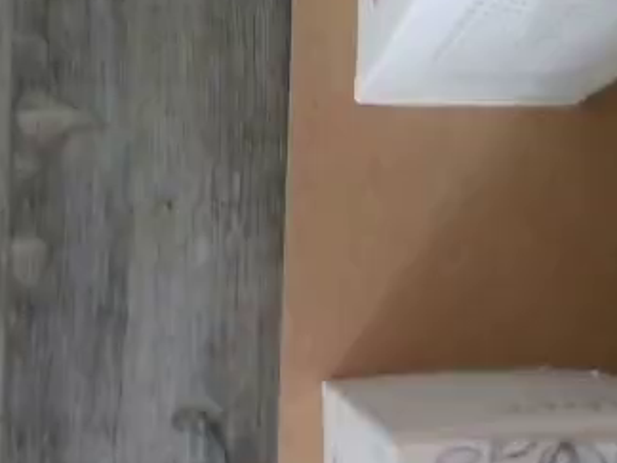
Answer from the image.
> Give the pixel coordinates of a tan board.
(549,254)
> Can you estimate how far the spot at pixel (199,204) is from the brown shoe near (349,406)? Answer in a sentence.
I can't find the brown shoe in this picture.
